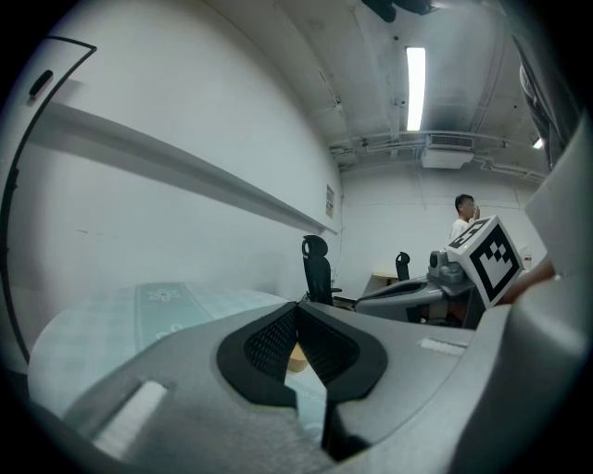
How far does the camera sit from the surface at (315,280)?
Approximately 1.166 m.
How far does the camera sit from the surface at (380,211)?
Approximately 2.671 m.
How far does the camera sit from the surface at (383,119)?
Approximately 1.718 m.
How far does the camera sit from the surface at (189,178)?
Approximately 0.738 m.
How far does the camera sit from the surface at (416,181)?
Approximately 2.314 m.
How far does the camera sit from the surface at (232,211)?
Approximately 1.045 m.
